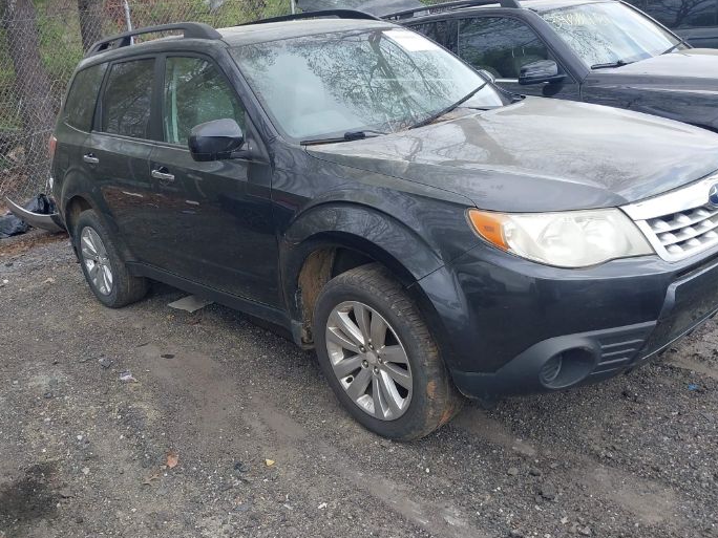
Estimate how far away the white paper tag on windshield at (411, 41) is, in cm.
449.2
